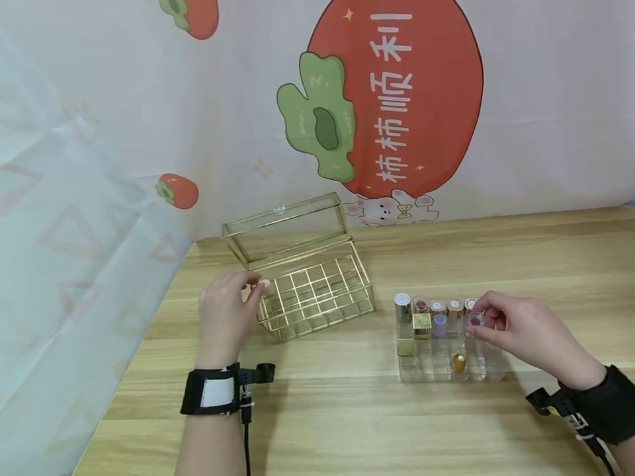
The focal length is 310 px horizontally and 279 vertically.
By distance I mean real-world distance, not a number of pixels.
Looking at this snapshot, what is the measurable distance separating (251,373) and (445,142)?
1.557 feet

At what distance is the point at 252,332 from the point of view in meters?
0.587

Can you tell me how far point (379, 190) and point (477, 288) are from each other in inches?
10.81

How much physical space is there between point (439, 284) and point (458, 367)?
0.566 feet

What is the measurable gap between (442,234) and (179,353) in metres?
0.559

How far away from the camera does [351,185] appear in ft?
1.946

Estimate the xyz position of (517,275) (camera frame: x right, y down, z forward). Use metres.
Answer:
(0.354, 0.074, 0.510)

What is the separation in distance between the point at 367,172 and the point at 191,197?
339 mm

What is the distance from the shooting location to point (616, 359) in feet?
1.255

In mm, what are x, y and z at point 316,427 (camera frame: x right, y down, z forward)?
(1, 298, 444)

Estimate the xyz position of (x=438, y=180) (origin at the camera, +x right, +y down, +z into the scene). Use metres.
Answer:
(0.226, -0.120, 0.558)

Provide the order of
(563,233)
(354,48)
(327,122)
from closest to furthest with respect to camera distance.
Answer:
(354,48), (327,122), (563,233)

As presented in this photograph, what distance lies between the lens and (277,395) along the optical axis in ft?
1.604

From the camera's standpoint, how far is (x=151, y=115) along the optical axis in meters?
0.585

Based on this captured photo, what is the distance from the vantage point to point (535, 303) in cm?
33.4

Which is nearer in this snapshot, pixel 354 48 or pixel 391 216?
pixel 354 48

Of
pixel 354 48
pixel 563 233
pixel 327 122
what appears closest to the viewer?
pixel 354 48

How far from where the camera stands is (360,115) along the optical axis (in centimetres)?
51.1

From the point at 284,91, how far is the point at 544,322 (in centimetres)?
48.6

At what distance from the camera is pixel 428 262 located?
1.960 ft

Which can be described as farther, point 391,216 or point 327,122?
point 391,216

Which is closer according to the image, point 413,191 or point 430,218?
point 413,191

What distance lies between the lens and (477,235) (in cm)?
60.8
